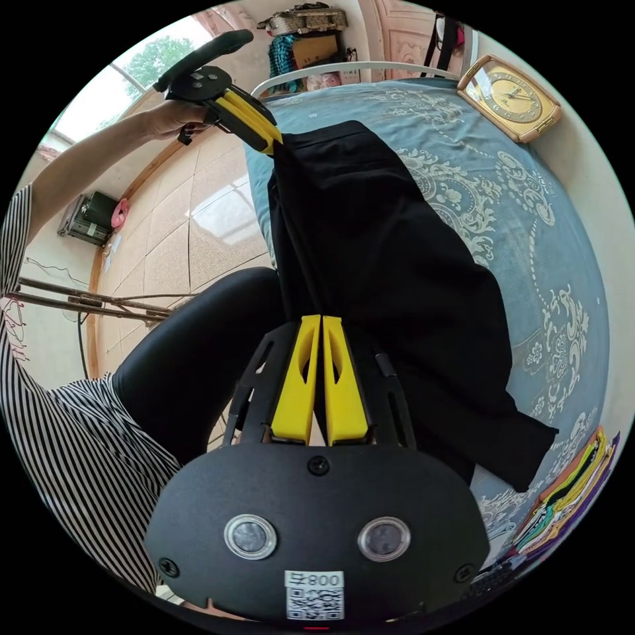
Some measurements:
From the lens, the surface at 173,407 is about 7.6 inches away.
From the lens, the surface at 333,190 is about 9.6 inches away.
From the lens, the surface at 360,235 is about 9.6 inches away.
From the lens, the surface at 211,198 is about 42.0 inches away.
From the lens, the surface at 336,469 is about 1.7 inches away.
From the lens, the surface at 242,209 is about 39.6 inches away.
